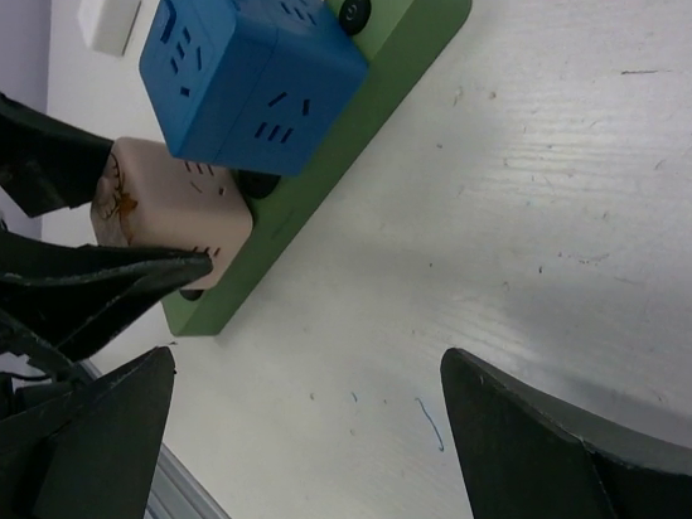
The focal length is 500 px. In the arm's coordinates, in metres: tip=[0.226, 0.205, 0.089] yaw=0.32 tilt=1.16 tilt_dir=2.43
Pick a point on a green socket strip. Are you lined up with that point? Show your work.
Green socket strip: at (415, 23)
Where the gripper would land, going straight down: (455, 349)
Gap right in the image ≈ 0.003 m
Gap up in the image ≈ 0.123 m
Image right, in the arm's axes = (cos(yaw), sin(yaw)) = (cos(0.32), sin(0.32)) = (0.949, 0.315)
Image up, in the arm's axes = (-sin(yaw), cos(yaw)) = (-0.315, 0.949)
Move = gap right * image right + gap up * image up = 0.003 * (0.949, 0.315) + 0.123 * (-0.315, 0.949) = (-0.036, 0.118) m
Goal = tip + move = (0.226, 0.205) + (-0.036, 0.118) = (0.190, 0.323) m
Distance to move = sqrt((-0.036)^2 + 0.118^2) = 0.123 m
Lined up (within 0.02 m)? 0.123 >= 0.02, so no
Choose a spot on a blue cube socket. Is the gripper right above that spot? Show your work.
Blue cube socket: at (252, 72)
Where the gripper would land, going straight down: (455, 349)
Gap right in the image ≈ -0.024 m
Gap up in the image ≈ 0.096 m
Image right, in the arm's axes = (cos(yaw), sin(yaw)) = (cos(0.32), sin(0.32)) = (0.949, 0.315)
Image up, in the arm's axes = (-sin(yaw), cos(yaw)) = (-0.315, 0.949)
Move = gap right * image right + gap up * image up = -0.024 * (0.949, 0.315) + 0.096 * (-0.315, 0.949) = (-0.053, 0.084) m
Goal = tip + move = (0.226, 0.205) + (-0.053, 0.084) = (0.173, 0.289) m
Distance to move = sqrt((-0.053)^2 + 0.084^2) = 0.099 m
Lined up (within 0.02 m)? 0.099 >= 0.02, so no
